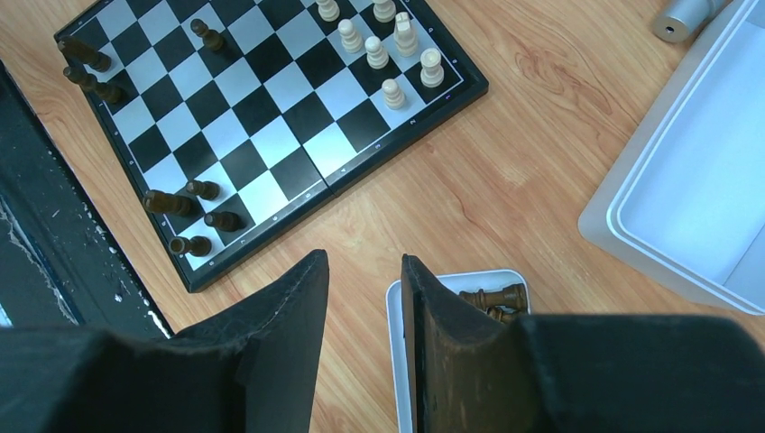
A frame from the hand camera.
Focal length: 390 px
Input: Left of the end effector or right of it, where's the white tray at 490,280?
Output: Right.
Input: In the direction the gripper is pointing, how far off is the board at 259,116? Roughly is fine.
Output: 0.18 m.
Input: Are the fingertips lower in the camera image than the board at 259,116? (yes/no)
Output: Yes.
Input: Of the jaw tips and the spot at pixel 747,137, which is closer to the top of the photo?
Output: The spot at pixel 747,137.
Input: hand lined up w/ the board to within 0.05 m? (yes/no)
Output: No.
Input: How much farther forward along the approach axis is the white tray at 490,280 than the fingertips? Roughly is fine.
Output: 0.06 m.
